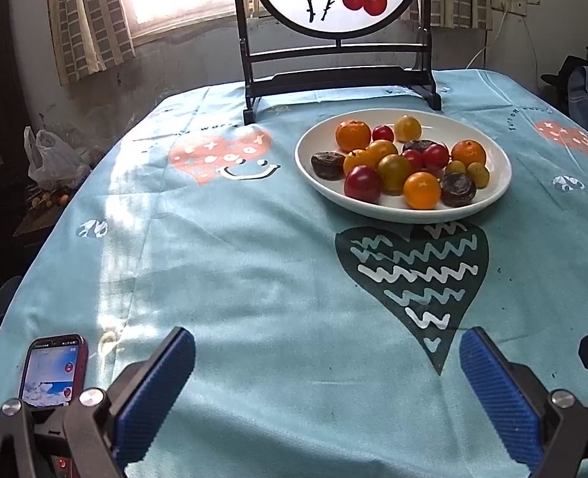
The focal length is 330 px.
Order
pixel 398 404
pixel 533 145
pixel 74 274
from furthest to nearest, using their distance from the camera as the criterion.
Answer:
pixel 533 145 → pixel 74 274 → pixel 398 404

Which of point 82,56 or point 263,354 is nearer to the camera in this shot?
point 263,354

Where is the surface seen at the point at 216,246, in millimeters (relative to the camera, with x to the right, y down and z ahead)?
(-77, 8, 320)

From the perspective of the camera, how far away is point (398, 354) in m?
0.214

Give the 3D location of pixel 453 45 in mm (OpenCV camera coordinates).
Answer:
(594, -750, 1002)

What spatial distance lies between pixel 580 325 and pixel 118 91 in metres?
1.515

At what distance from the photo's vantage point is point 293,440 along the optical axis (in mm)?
176

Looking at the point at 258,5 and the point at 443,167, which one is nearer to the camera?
the point at 443,167

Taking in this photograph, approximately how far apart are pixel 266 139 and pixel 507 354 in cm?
41.3

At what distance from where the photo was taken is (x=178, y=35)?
101.9 cm

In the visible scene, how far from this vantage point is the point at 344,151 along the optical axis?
42.2 cm

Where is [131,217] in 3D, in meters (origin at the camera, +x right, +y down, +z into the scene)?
(-0.198, -0.025, 0.366)

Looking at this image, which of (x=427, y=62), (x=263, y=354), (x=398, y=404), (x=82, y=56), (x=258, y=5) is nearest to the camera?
(x=398, y=404)

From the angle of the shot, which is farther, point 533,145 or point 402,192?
point 533,145

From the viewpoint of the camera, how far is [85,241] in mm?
343

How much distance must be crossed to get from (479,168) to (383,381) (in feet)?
0.845

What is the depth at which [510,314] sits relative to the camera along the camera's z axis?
21.9 centimetres

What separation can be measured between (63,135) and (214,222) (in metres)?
1.396

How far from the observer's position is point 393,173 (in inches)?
12.77

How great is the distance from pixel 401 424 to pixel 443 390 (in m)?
0.038

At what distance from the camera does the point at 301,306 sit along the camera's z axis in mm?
257

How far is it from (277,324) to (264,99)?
20.76 inches

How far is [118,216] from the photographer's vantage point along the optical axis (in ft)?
1.212
